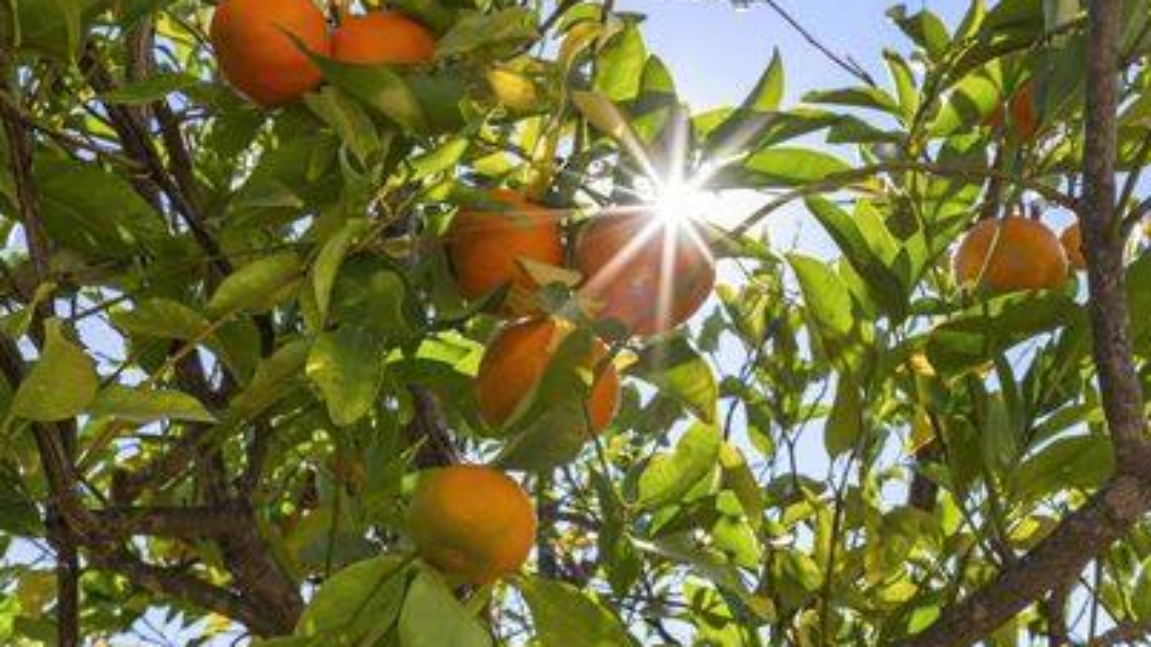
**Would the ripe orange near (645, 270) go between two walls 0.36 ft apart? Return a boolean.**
True

